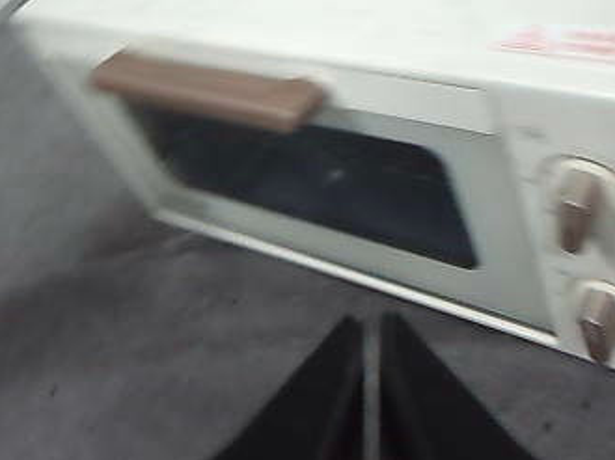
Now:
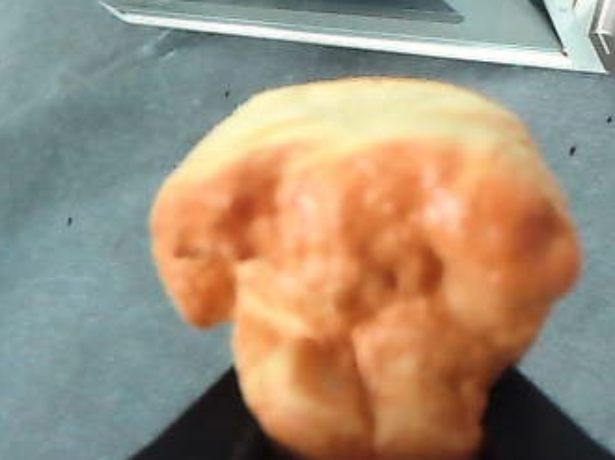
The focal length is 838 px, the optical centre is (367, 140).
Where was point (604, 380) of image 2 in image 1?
out of view
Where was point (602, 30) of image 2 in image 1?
[591, 319]
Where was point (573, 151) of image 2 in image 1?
[547, 427]
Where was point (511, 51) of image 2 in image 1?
[506, 320]
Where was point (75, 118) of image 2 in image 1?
[85, 294]
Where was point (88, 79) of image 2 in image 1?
[108, 260]
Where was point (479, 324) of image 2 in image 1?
moved
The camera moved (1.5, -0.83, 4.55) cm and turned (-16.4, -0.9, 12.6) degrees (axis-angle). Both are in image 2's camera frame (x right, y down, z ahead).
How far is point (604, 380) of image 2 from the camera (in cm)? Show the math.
Match in image 1: out of view, so can't triangulate
Depth: about 34.3 cm
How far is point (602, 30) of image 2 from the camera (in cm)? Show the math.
Match in image 1: (591, 319)
Lens distortion: small
Without the rotation = (591, 319) rotated by (16.4, 0.9, -12.6) degrees = (610, 24)
Parallax in x = 610 - 602 = 8 px, too small to triangulate
Depth: about 30.9 cm
